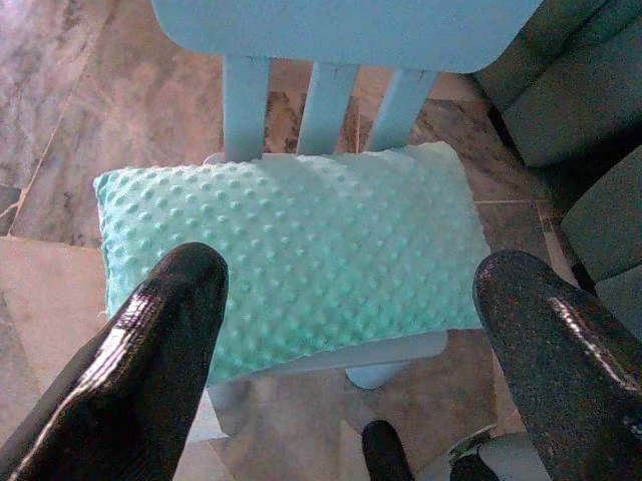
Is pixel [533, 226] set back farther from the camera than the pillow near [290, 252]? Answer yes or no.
Yes.
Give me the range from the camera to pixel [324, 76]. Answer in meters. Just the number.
0.413
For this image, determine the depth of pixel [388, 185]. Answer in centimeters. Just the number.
44.2
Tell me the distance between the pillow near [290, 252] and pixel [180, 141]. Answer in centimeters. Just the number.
58.1
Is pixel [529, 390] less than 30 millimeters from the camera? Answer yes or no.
No.
